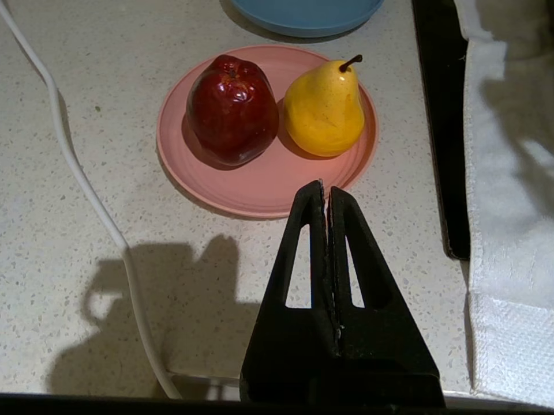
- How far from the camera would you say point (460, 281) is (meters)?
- 0.296 meters.
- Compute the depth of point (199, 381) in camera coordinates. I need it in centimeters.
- 25.6 centimeters.
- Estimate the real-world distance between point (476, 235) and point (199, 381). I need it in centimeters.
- 24.1 centimeters.
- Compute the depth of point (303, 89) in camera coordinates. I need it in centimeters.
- 30.0 centimeters.
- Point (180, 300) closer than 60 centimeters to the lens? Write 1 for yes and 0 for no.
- 1
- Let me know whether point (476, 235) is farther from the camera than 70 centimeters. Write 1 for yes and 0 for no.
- 0
